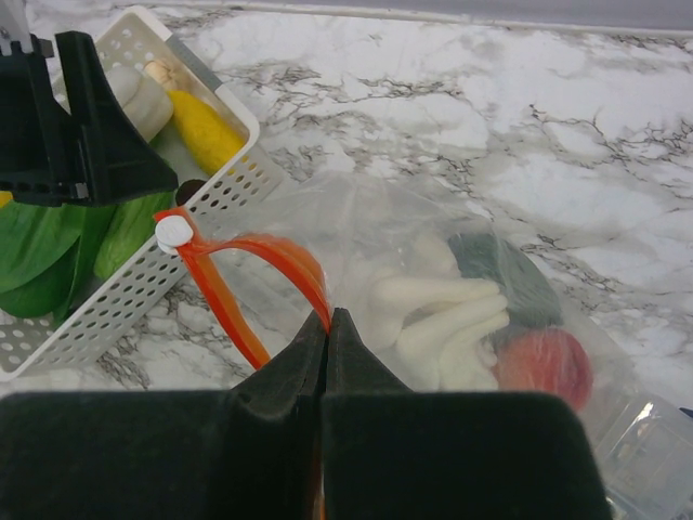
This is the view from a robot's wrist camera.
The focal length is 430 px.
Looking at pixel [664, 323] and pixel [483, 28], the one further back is pixel [483, 28].
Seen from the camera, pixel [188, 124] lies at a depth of 39.0 centimeters.
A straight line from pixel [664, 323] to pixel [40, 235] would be 49.7 centimeters long.
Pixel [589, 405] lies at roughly 30.8 centimeters from the camera.
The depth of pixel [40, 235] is 34.4 centimeters.
